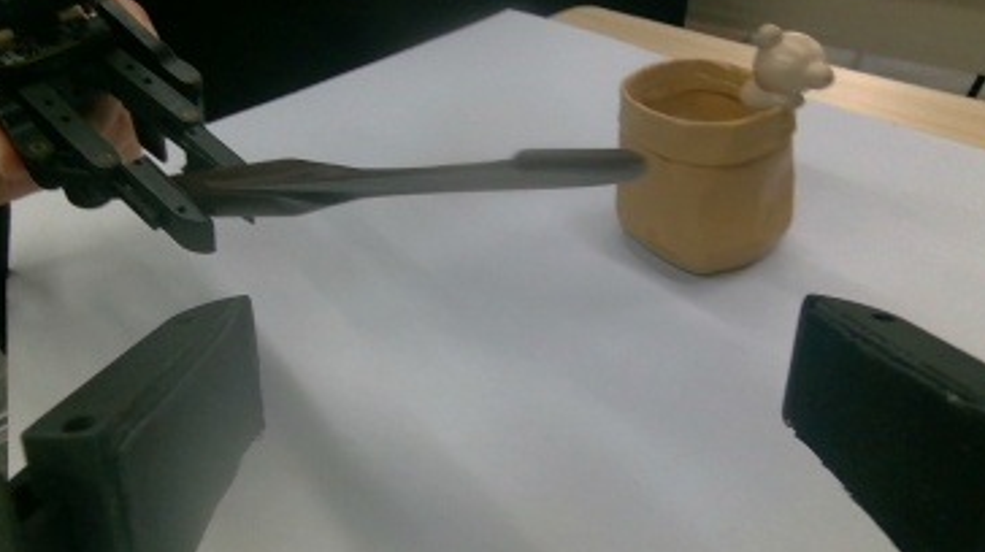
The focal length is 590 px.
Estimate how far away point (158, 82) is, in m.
0.242
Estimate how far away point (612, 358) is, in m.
0.253
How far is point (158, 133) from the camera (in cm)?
26.0
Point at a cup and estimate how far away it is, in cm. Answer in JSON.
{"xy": [707, 171], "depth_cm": 24.9}
